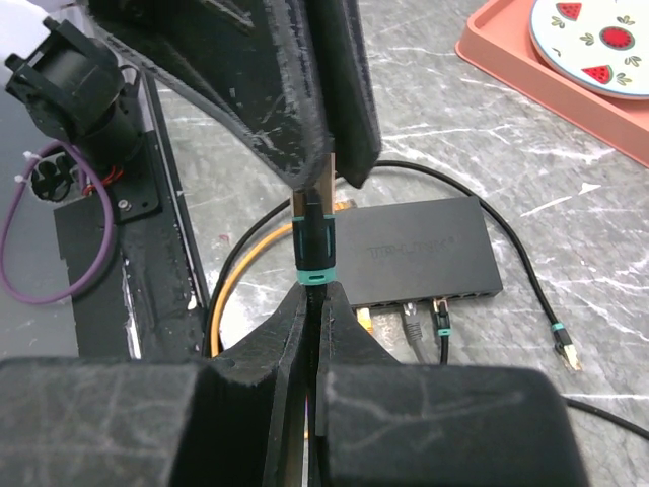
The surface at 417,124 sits 47 centimeters from the camera.
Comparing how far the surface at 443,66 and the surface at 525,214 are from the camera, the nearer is the surface at 525,214.
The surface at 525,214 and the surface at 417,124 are 16 centimeters apart.
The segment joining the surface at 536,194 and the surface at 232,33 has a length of 41 centimeters.
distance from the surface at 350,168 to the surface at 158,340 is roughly 35 centimeters
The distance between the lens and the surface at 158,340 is 38 centimeters.
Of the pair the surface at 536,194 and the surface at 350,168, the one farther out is the surface at 536,194.
